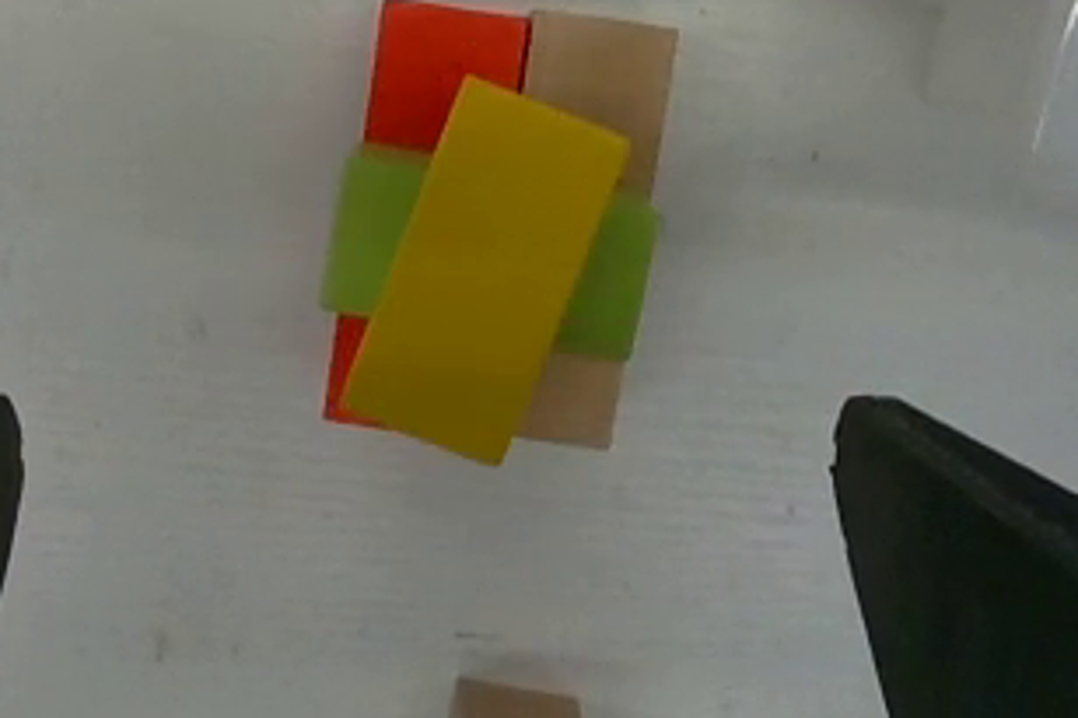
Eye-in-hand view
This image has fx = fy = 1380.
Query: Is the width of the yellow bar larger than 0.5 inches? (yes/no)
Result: Yes.
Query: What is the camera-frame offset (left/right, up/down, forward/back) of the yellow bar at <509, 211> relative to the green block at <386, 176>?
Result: Right by 0.7 inches, down by 0.2 inches and back by 0.8 inches.
